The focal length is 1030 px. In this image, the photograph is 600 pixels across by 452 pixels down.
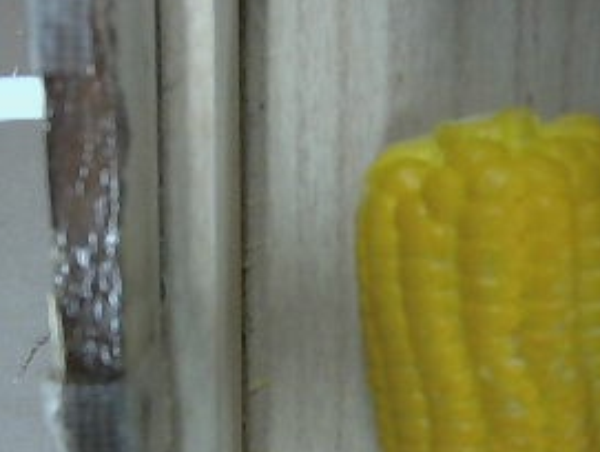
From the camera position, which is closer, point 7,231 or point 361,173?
point 361,173

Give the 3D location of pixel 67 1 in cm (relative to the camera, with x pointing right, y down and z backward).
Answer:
(-2.9, -2.8, -12.8)

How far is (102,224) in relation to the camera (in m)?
0.133

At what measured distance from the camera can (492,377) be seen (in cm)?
17.2

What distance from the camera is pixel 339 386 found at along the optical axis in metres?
0.213

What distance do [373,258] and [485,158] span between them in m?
0.026

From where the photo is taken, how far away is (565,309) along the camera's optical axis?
0.170 m

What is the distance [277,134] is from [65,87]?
0.257 feet

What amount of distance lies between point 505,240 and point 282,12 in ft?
0.216

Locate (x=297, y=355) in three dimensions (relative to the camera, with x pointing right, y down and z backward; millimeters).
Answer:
(0, 27, -212)

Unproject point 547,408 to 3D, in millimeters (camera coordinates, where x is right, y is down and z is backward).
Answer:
(41, 30, -171)

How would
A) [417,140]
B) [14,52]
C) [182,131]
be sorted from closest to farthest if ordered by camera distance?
[182,131], [417,140], [14,52]

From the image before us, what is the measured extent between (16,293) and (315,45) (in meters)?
0.168

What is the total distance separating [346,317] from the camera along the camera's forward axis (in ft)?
0.691

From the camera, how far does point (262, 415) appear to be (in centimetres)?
21.4

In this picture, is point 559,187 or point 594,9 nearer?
point 559,187

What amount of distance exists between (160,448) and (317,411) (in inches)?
2.48

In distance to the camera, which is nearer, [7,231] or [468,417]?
[468,417]

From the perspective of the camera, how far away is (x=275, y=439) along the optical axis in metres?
0.215

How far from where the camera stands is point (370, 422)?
21.5cm

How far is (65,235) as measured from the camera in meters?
0.133

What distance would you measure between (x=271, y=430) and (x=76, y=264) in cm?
9.2

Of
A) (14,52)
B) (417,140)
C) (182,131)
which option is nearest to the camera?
(182,131)
